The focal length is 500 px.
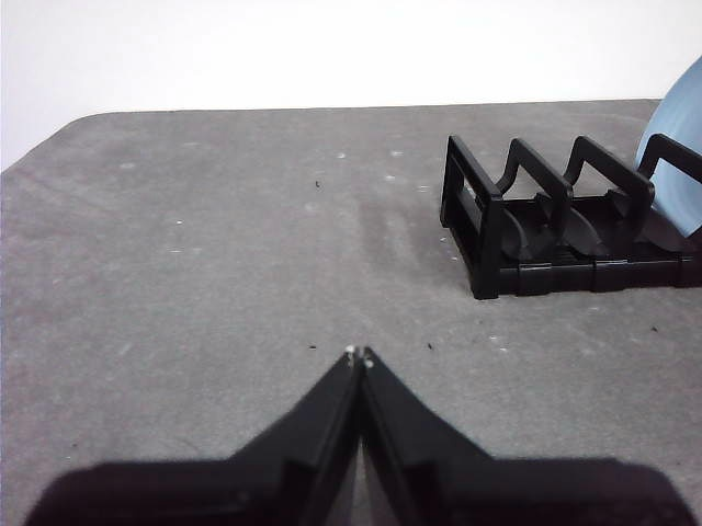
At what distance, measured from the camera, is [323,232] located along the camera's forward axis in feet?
1.407

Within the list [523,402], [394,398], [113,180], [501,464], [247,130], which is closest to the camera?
[501,464]

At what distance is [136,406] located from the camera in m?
0.269

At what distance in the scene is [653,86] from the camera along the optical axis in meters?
0.783

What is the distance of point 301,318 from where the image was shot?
33.1 cm

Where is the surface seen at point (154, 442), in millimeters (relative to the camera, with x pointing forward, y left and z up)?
(250, 102, -89)

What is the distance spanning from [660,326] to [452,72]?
0.538 meters

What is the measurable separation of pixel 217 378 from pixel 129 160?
1.252 feet

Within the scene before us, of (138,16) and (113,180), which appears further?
(138,16)

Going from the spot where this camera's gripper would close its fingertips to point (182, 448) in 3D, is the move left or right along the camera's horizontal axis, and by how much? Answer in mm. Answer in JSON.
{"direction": "left", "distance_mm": 87}

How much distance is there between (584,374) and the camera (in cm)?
28.8

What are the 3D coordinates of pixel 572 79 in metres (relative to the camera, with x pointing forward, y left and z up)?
(0.768, -0.325, 0.283)

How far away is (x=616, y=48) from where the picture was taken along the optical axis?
29.38 inches

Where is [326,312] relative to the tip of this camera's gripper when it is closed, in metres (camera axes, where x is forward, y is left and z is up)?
(0.203, 0.022, -0.006)

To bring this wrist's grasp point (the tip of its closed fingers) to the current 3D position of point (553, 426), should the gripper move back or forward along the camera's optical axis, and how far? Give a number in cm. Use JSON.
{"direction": "forward", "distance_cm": 12.4}

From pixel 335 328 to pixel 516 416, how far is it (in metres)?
0.121

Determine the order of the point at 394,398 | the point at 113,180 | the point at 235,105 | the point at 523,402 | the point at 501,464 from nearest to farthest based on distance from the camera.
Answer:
1. the point at 501,464
2. the point at 394,398
3. the point at 523,402
4. the point at 113,180
5. the point at 235,105

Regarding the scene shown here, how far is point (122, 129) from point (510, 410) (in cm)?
61.4

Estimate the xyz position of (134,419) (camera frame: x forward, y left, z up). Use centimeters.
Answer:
(26.2, 11.8, -8.1)

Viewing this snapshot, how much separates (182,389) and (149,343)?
0.161ft

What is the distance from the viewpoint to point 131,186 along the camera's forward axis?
509 mm

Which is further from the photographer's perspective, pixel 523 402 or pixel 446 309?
pixel 446 309

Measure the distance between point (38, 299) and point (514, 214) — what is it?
359 millimetres

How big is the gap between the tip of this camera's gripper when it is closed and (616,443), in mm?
183

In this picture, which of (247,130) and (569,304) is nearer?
(569,304)

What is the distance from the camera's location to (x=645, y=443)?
24.8 centimetres

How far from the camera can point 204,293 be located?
0.354 m
